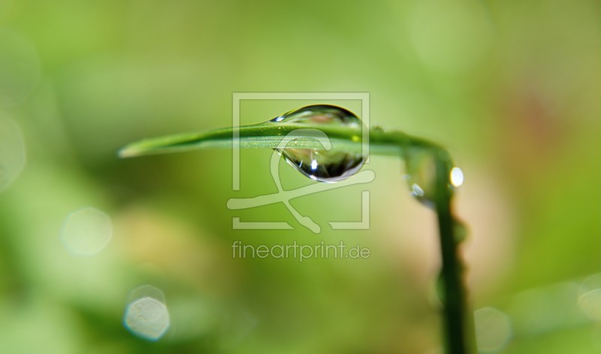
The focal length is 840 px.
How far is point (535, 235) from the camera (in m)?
0.061
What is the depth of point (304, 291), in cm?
5.7
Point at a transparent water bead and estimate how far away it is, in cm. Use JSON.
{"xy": [322, 156], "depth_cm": 4.2}
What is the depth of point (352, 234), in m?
0.060
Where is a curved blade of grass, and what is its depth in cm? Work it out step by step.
Pixel: (274, 140)
Edge pixels: (121, 149), (432, 144)
Size in pixels = sqrt((432 - 121)**2 + (149 - 144)**2) = 311 px
Physical size ~ 1.4 cm
Distance = focal length * physical size / size in pixels = 840 * 1.4 / 311 = 3.8 cm
